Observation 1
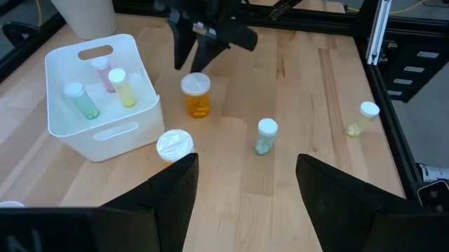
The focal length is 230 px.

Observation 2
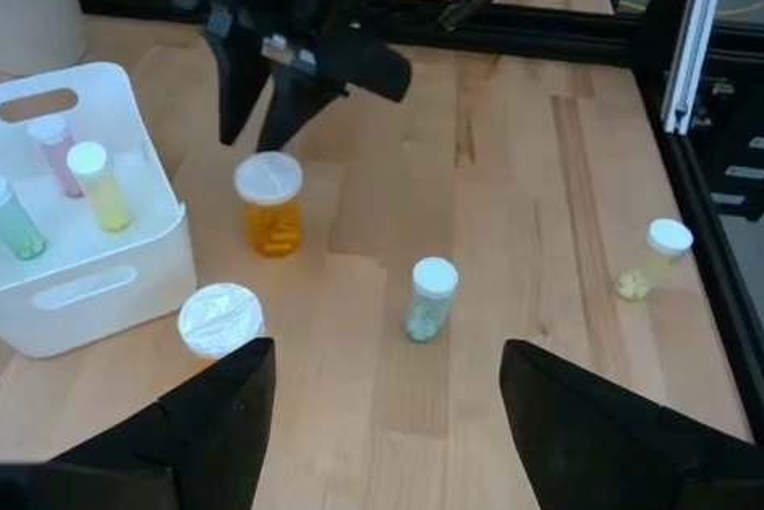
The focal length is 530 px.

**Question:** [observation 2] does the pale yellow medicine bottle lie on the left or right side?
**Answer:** Right

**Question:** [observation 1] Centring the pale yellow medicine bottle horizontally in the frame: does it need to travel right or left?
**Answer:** Left

